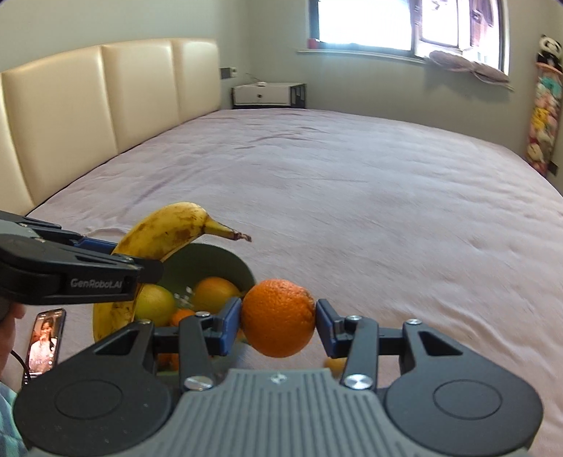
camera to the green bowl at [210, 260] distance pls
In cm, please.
about 35.7cm
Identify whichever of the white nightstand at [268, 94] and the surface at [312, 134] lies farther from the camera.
the white nightstand at [268, 94]
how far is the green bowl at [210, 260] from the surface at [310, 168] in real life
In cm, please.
about 49.9cm
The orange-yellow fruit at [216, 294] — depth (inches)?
about 12.3in
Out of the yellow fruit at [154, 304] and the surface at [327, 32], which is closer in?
the yellow fruit at [154, 304]
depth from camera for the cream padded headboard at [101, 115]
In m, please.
about 0.879m
